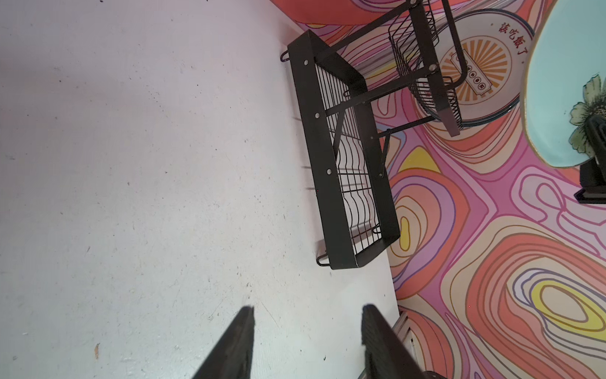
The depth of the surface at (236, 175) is 0.329 metres.
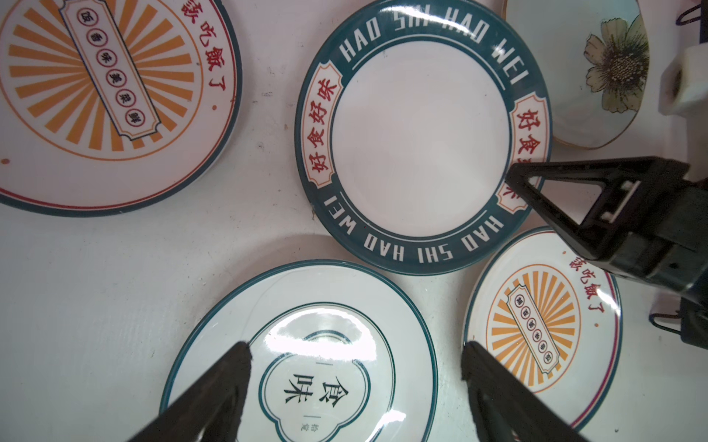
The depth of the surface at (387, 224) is 0.208 metres.
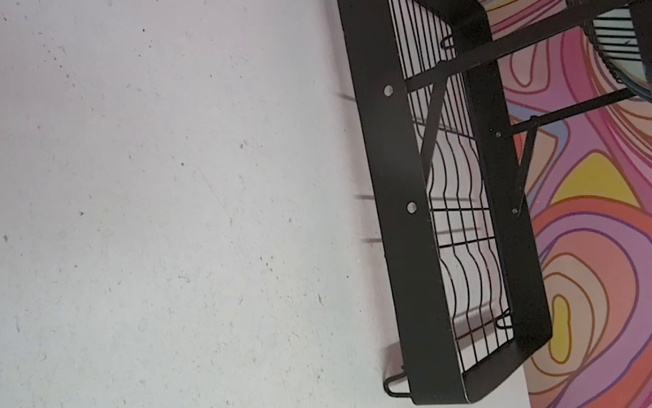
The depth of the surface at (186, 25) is 0.327 metres.
